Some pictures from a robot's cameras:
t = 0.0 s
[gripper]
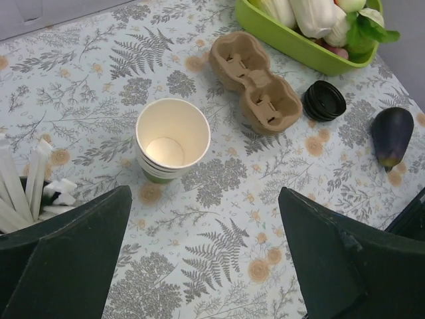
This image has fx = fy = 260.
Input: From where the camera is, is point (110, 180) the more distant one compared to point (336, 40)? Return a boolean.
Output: false
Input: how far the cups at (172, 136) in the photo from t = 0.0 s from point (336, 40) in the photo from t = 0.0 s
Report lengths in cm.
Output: 42.1
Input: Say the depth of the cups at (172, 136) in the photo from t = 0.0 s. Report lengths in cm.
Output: 39.7
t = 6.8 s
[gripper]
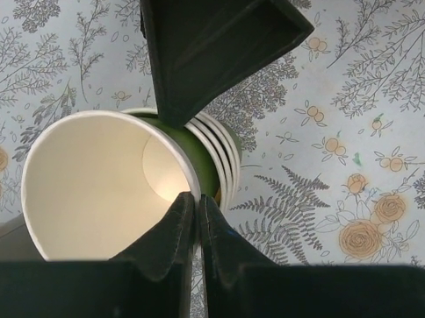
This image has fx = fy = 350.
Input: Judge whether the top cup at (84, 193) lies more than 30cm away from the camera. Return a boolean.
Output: false
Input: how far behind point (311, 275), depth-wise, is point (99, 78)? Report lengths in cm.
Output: 31.1
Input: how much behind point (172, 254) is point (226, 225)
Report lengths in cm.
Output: 2.3
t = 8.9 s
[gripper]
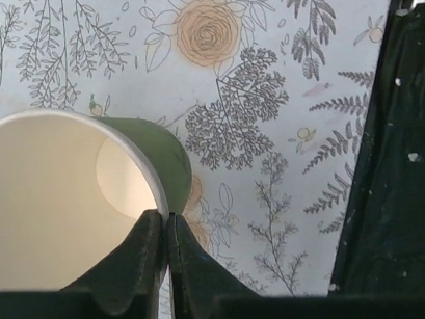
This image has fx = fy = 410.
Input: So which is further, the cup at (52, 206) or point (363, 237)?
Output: point (363, 237)
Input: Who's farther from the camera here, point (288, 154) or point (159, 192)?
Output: point (288, 154)
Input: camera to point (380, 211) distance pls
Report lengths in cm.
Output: 29.9
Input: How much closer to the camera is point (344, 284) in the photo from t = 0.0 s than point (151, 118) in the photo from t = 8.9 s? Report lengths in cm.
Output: 19.6
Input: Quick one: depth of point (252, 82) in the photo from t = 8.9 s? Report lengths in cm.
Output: 27.0
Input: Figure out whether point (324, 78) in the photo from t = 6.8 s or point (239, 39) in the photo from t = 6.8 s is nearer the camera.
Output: point (239, 39) in the photo from t = 6.8 s
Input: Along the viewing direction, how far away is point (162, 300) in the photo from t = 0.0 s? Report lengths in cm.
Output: 41.4
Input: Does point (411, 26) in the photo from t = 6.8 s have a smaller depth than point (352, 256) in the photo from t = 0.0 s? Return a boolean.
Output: false
